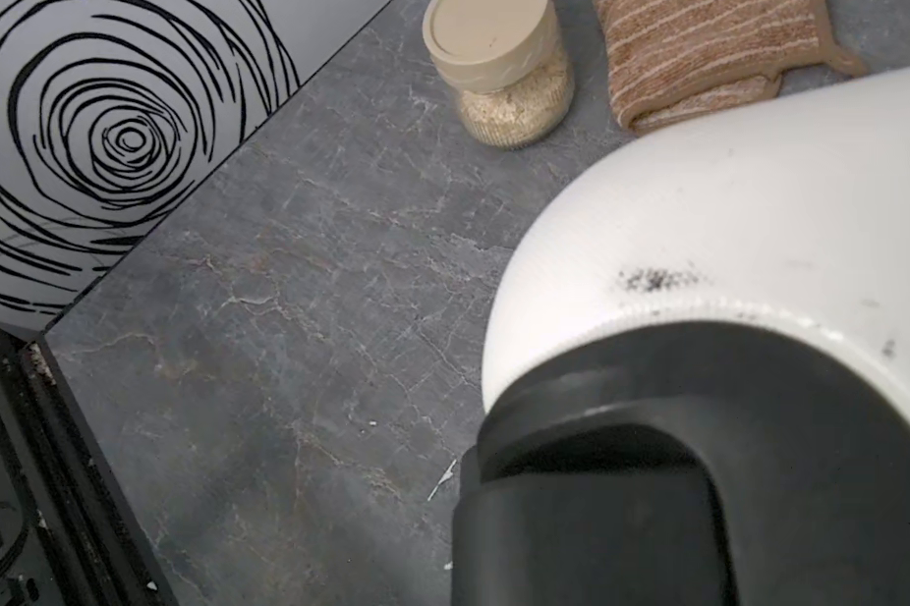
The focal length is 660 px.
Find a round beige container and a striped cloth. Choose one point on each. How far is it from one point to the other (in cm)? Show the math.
Round beige container: pixel (491, 26), depth ≈ 38.7 cm
Striped cloth: pixel (713, 5), depth ≈ 41.2 cm
Gap across the image ≈ 13.9 cm
Depth gap = 41.2 − 38.7 = 2.5 cm
Total distance = √(gap across the image² + depth gap²) = √(13.9² + 2.5²) = 14.1 cm
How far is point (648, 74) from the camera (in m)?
0.411
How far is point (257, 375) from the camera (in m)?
0.432
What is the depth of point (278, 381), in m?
0.425
